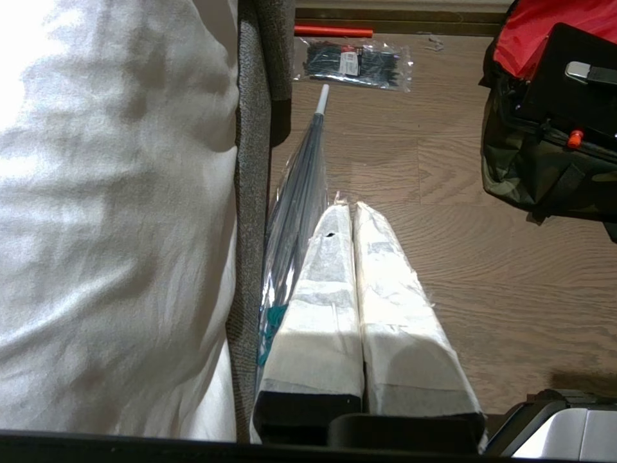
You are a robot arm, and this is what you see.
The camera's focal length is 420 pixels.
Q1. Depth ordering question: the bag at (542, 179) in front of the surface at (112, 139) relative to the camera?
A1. No.

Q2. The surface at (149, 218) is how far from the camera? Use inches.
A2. 7.8 inches.

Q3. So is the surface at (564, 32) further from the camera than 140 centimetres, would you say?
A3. No.

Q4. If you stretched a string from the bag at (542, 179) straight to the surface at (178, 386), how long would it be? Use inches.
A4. 25.7 inches.

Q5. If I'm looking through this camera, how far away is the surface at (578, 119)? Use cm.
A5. 60.1 centimetres.

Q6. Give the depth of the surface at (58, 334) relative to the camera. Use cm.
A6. 14.7 centimetres.

